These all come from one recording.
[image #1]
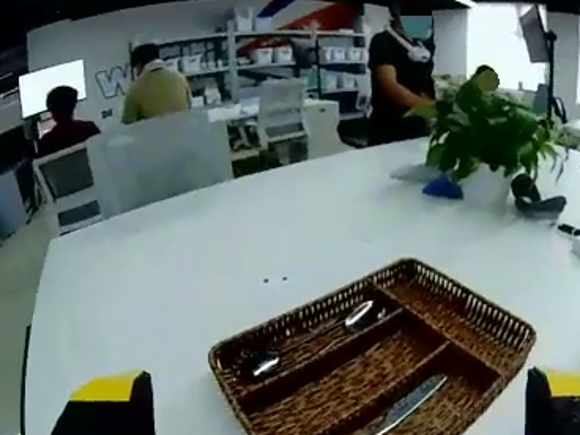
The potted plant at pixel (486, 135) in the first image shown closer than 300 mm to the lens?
Nope
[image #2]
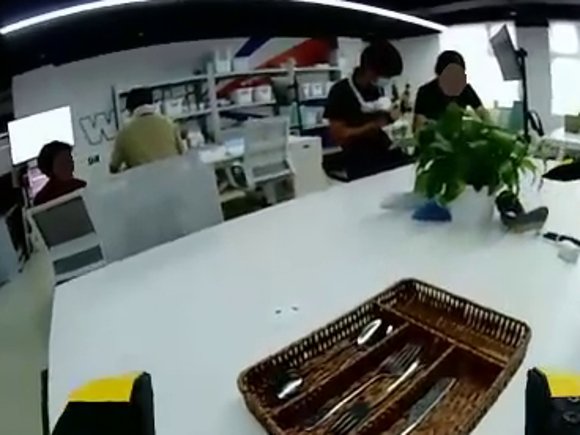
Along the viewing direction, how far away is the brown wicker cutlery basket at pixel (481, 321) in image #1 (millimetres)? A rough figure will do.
About 398 mm
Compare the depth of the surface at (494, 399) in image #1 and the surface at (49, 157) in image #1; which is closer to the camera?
The surface at (494, 399) in image #1
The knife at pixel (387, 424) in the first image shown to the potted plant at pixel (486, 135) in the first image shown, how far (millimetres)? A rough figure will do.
About 629 mm
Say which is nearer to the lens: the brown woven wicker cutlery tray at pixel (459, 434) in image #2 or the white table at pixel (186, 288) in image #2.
The brown woven wicker cutlery tray
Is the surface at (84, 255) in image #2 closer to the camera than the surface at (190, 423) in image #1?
Nope
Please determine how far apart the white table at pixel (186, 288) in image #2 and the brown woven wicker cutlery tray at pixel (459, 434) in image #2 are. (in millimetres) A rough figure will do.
About 632 mm
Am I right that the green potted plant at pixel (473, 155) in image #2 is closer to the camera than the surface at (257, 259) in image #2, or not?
Yep
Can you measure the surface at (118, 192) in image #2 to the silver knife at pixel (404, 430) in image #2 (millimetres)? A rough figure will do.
About 1065 mm
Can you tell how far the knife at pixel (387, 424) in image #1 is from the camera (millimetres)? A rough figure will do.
About 297 mm
